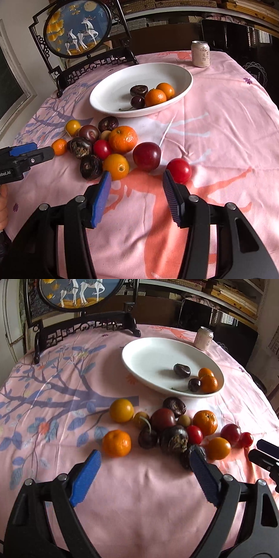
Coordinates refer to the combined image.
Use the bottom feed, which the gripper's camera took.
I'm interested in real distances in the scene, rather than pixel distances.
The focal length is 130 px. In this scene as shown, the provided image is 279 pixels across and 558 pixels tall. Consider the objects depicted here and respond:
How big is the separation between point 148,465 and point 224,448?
0.371 ft

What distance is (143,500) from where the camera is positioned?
142 mm

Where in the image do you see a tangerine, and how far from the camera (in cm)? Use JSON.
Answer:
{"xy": [116, 443], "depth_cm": 15.7}

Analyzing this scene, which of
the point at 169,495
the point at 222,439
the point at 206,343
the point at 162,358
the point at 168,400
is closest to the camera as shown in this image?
the point at 169,495

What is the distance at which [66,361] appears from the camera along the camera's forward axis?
29.8 cm

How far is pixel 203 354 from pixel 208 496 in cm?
38.4

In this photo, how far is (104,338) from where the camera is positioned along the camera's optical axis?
1.284 feet

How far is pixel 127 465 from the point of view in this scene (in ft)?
0.555

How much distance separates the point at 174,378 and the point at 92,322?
0.375m

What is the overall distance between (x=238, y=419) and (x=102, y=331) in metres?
0.560

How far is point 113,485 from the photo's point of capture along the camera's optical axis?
0.495 ft

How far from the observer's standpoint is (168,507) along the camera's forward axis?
138 mm

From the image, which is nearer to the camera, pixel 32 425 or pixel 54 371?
pixel 32 425

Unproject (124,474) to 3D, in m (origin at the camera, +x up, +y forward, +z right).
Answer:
(-0.073, 0.162, -0.020)

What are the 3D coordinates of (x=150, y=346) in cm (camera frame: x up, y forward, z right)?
(20.6, 33.8, 3.0)

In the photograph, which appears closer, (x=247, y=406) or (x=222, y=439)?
(x=222, y=439)

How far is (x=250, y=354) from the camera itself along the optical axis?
966 mm

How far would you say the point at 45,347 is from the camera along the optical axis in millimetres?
336
